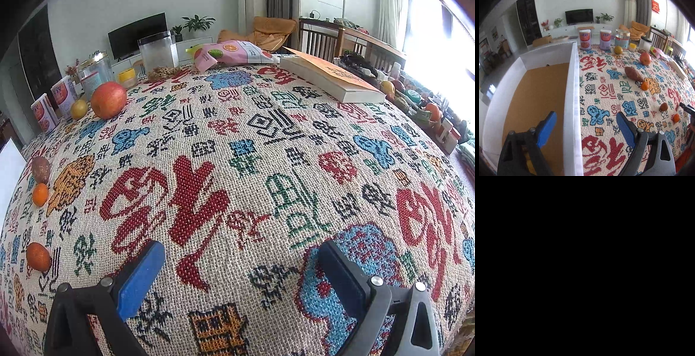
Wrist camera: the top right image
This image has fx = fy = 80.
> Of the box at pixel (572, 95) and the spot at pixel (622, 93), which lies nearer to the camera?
the box at pixel (572, 95)
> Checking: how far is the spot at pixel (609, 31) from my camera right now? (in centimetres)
about 36.6 cm
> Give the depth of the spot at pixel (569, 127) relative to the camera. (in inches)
about 4.3 in
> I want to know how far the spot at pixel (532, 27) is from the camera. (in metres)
about 1.858 m
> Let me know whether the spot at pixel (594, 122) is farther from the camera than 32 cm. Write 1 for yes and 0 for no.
0
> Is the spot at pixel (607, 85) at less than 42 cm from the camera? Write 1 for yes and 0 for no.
1
